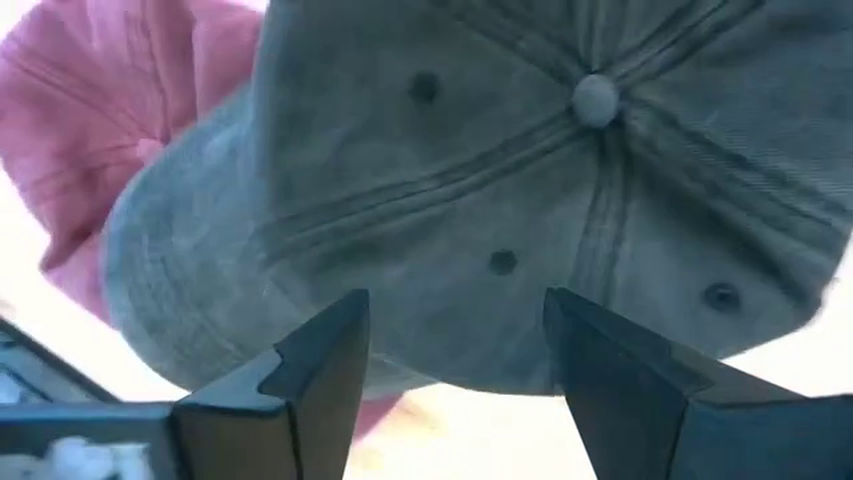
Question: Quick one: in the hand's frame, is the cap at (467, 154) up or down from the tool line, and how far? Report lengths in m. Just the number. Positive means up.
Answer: 0.038

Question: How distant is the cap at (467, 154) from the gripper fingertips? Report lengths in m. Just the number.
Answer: 0.040

